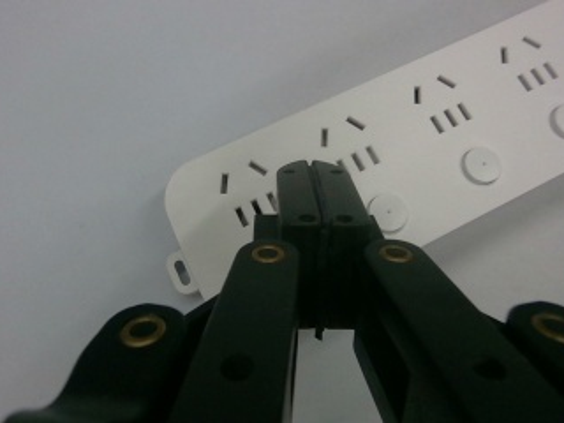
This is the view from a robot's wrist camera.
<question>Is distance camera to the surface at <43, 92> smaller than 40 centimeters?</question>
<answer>Yes.</answer>
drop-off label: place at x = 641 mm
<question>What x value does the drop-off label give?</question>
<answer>641 mm</answer>
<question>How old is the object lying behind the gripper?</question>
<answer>Can't tell from a photo.</answer>
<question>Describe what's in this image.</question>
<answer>A black two-finger gripper with brass-coloured rings at its joints is closed in front of a white power strip on a plain pale surface.</answer>
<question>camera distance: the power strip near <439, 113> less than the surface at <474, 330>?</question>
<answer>No.</answer>
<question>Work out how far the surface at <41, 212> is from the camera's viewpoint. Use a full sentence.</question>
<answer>In this image, the depth of the surface at <41, 212> is roughly 16.9 centimeters.</answer>
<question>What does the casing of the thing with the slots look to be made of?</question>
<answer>It looks like smooth white plastic.</answer>
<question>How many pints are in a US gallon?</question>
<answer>8 pints</answer>
